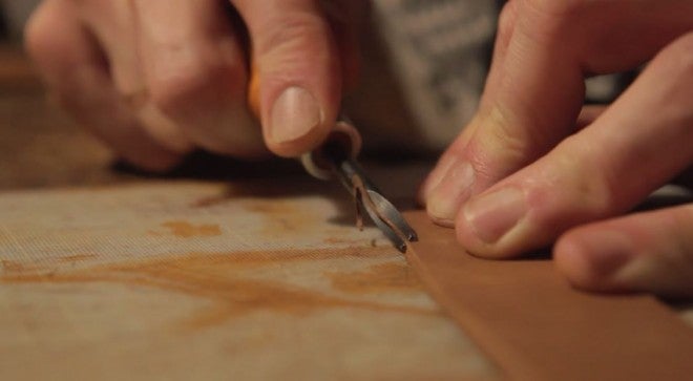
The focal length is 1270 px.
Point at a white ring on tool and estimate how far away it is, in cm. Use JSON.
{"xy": [334, 136], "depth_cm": 29.0}
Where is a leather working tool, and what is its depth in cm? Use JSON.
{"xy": [349, 174], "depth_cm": 28.5}
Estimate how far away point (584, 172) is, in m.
0.23
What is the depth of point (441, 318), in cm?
22.4
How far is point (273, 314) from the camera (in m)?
0.22
